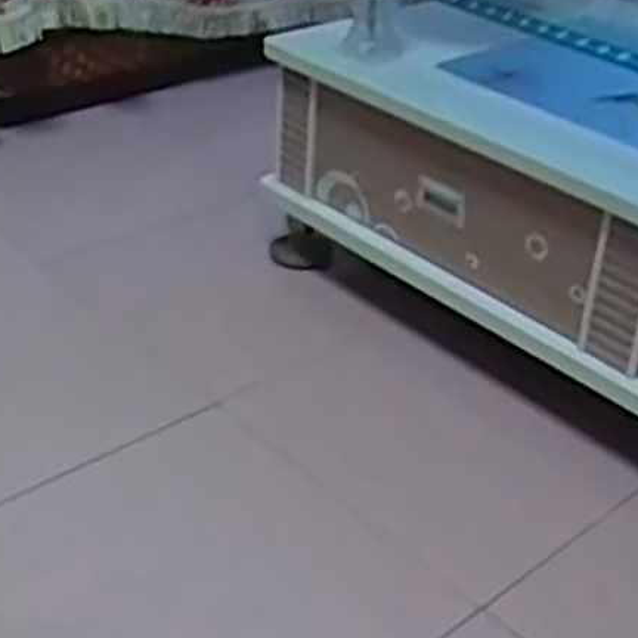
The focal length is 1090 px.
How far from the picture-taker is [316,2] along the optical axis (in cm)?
217.9

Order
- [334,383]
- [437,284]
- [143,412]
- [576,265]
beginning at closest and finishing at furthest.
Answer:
[576,265]
[437,284]
[334,383]
[143,412]

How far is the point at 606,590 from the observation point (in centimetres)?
124.0

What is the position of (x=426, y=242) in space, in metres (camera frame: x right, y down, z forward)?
(0.134, -0.095, 1.354)

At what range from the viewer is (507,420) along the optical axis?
1.374m

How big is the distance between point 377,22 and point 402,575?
2.259ft

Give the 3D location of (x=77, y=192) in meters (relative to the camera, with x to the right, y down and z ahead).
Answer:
(-0.415, -0.218, 1.893)

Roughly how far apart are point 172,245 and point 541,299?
0.671 m

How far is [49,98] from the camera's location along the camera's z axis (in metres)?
1.841

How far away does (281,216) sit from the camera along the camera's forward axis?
156.7cm

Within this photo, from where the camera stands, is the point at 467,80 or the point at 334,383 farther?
the point at 334,383

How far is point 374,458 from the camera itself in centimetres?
155.0

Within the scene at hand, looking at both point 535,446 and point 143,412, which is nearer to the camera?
point 535,446

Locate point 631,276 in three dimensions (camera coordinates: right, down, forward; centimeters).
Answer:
(32.1, -4.3, 110.5)

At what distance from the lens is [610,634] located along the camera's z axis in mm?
1236

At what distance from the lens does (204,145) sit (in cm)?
200.0

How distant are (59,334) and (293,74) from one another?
2.085 ft

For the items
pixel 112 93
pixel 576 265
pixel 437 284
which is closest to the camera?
pixel 576 265

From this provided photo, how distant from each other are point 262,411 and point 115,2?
0.761 meters

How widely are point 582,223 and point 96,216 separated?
995 millimetres

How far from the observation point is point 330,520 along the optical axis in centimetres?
112.0

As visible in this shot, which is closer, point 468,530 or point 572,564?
point 572,564

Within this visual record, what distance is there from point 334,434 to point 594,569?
0.464 m
